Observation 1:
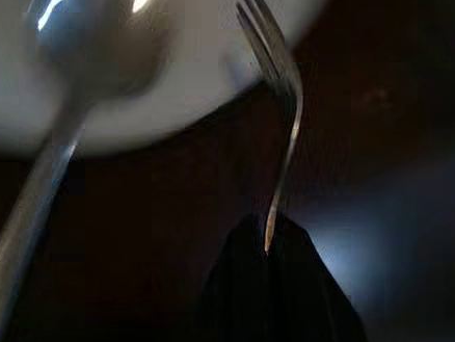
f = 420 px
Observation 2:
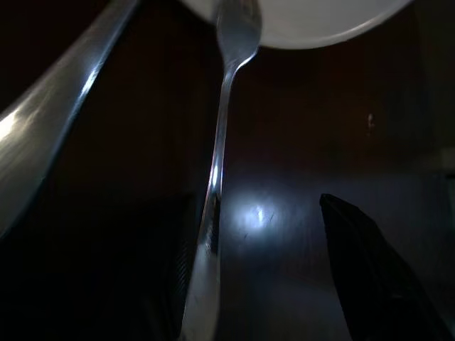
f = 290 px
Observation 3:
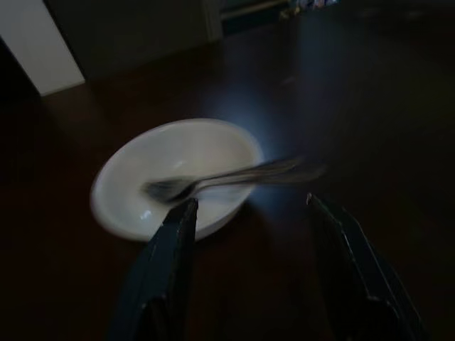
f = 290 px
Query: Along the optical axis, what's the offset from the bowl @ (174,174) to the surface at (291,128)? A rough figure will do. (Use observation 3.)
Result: About 5 cm.
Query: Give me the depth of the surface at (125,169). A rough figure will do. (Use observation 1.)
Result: About 14 cm.
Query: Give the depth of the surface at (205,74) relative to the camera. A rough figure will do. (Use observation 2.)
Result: About 12 cm.
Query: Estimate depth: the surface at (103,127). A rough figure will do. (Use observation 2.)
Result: About 9 cm.
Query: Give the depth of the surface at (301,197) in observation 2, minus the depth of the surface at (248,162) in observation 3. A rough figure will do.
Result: -9 cm.
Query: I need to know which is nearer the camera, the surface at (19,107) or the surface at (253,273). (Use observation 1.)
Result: The surface at (253,273).
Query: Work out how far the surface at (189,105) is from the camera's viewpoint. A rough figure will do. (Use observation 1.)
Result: About 14 cm.
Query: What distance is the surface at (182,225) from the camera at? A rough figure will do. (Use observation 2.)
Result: About 10 cm.
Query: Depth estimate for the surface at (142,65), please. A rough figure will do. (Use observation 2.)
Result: About 10 cm.
